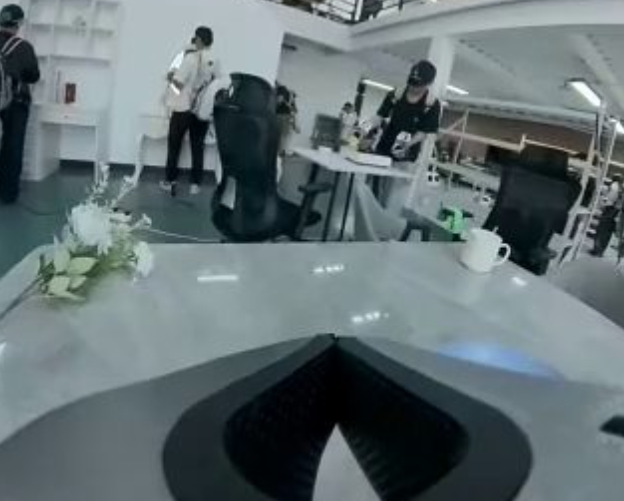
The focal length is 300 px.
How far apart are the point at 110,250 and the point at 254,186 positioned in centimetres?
103.0

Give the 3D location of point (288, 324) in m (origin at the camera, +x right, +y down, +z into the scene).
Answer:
(-0.036, 0.111, 0.457)

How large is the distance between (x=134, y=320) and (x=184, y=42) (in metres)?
3.468

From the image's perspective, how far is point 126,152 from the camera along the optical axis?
10.044 feet

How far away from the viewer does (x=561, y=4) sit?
1.593 metres

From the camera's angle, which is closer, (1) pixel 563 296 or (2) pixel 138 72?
(1) pixel 563 296

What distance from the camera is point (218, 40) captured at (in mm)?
2820

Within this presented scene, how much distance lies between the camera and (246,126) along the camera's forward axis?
4.211ft

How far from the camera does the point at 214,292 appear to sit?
0.494 metres

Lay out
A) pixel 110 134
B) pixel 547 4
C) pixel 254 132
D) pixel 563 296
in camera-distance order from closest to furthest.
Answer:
1. pixel 563 296
2. pixel 254 132
3. pixel 547 4
4. pixel 110 134

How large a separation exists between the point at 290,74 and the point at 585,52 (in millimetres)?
5010

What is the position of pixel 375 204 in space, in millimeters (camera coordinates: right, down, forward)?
(276, -195, 1275)

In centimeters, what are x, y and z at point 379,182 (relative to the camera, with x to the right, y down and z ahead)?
(47.9, -47.3, 204.9)

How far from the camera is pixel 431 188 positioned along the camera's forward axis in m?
3.816

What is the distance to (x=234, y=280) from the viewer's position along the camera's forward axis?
534 millimetres

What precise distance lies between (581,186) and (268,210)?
166.3cm

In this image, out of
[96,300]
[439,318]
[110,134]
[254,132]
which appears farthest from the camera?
[110,134]

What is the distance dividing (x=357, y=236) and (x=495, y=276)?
0.523 metres

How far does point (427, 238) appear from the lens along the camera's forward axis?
4.454ft

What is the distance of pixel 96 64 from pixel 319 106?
14.813ft

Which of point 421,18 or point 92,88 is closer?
point 92,88

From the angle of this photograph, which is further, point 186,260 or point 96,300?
point 186,260

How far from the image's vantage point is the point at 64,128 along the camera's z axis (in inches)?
105.74
